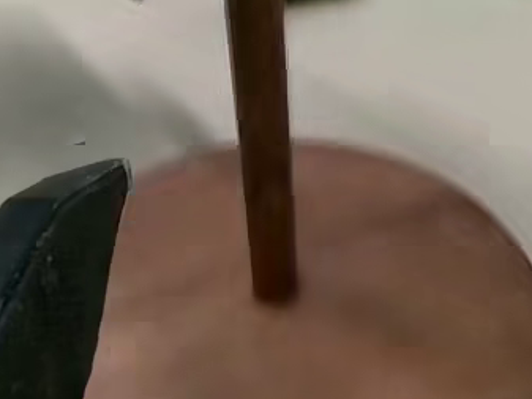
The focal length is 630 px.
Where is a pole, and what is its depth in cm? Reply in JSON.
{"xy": [251, 10], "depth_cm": 13.1}
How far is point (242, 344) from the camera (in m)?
0.164
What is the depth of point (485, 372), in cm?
15.5
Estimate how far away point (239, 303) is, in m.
0.175
